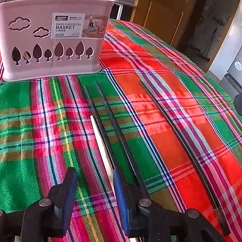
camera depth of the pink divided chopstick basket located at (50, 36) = 16.2 centimetres
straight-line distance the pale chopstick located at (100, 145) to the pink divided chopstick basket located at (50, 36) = 14.2 centimetres
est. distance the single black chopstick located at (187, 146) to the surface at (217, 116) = 12.6 centimetres
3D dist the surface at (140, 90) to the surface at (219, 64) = 285.8 centimetres
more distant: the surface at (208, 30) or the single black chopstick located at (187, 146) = the surface at (208, 30)
